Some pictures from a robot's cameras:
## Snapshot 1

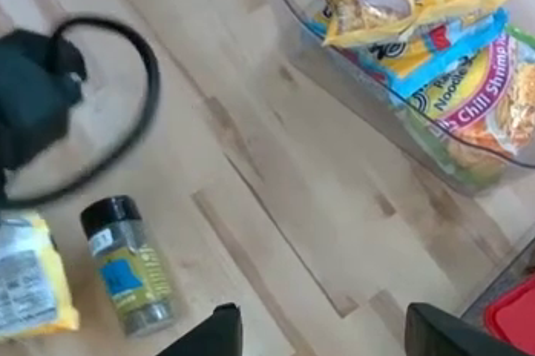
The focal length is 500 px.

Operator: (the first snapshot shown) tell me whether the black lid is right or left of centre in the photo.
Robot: Left
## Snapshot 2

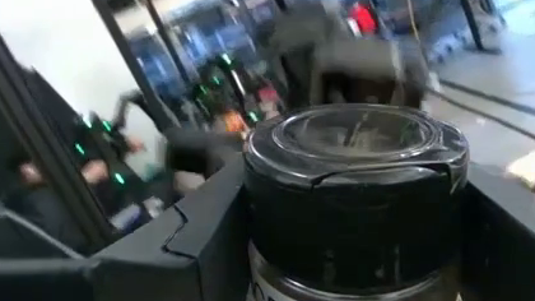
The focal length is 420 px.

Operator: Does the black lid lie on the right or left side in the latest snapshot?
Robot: Right
